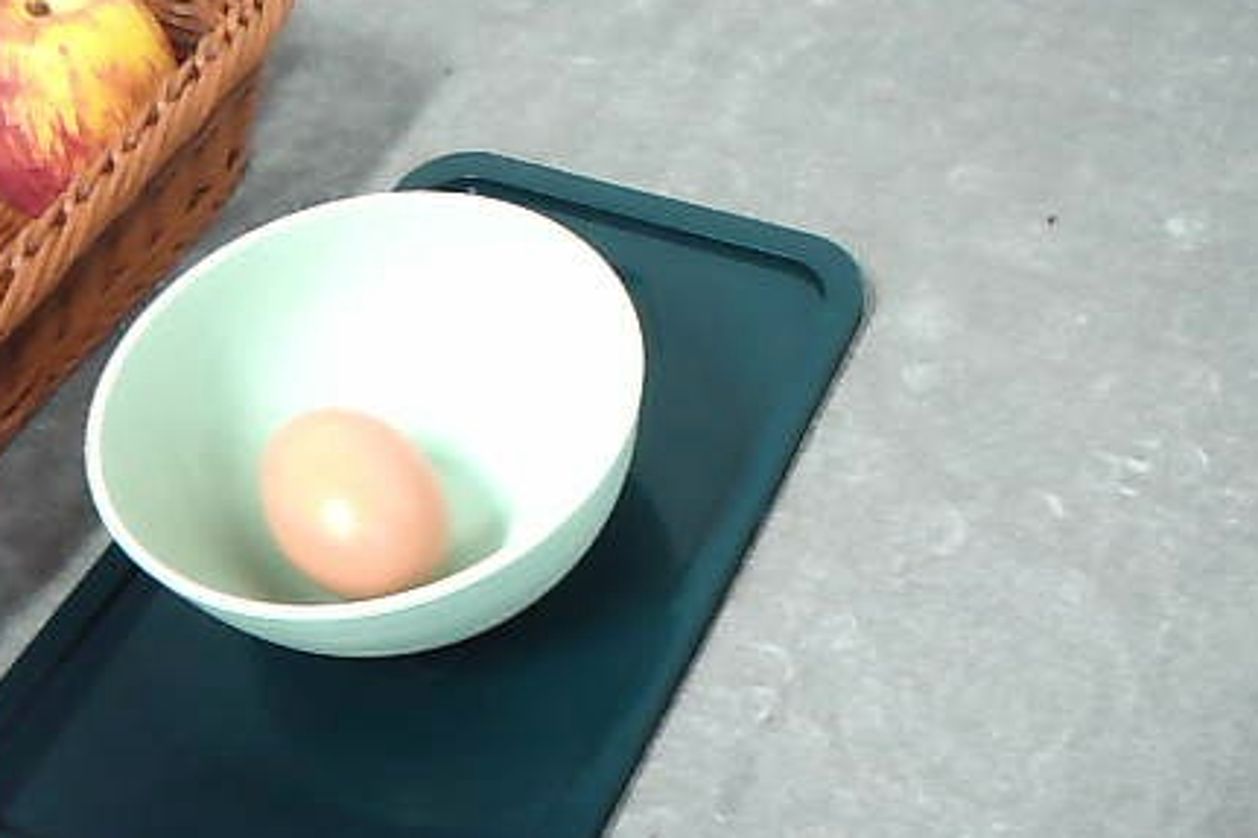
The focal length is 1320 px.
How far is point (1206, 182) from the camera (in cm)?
42.8
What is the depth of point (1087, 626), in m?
0.344
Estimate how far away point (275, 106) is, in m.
0.479
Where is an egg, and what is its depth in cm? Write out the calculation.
Pixel: (354, 497)
Edge pixels: (271, 530), (440, 473)
Span in pixels = √((440 - 271)² + (530 - 473)²) = 178 px
Real span ≈ 4.3 cm
Depth = focal length × real span / span in pixels = 1320 × 4.3 / 178 = 31.9 cm
